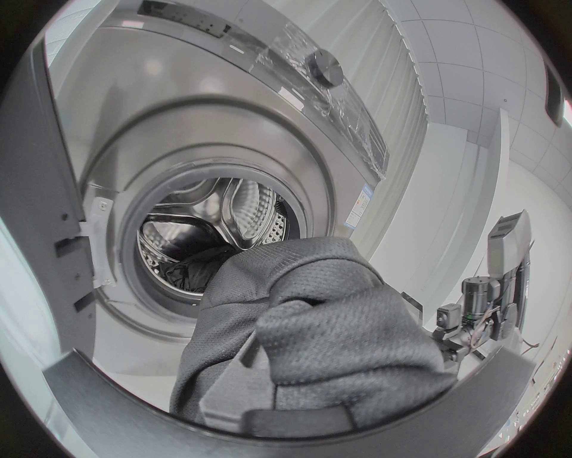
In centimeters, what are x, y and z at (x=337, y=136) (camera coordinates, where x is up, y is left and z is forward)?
(15.2, -8.6, 22.4)

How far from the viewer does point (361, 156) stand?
27.6 centimetres

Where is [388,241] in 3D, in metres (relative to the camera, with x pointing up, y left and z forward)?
(-0.203, -1.590, 2.107)

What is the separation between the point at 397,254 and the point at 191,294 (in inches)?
100.76

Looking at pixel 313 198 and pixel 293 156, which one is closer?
pixel 293 156

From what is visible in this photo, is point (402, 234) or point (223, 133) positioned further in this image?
point (402, 234)

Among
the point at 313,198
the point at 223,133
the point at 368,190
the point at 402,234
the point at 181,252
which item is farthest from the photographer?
the point at 402,234

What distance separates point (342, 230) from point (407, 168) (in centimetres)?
221.8

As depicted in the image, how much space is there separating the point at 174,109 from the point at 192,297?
0.34 metres

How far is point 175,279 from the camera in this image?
391 millimetres

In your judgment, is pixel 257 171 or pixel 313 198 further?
pixel 313 198

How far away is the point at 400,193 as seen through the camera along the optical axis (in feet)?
6.19

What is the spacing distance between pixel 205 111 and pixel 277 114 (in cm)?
8.6

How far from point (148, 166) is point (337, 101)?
26.9 cm

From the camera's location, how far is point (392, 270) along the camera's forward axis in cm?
201.9

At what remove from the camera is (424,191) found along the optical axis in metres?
1.78

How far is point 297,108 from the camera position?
0.559 ft

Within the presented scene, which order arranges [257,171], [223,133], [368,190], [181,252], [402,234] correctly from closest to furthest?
[223,133]
[257,171]
[368,190]
[181,252]
[402,234]

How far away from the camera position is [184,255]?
1.551 ft

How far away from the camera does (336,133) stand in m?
0.22

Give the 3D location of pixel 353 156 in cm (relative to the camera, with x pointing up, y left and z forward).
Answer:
(13.7, -12.8, 26.3)

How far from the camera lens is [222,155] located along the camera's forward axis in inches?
6.48

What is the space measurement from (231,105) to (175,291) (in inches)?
13.62
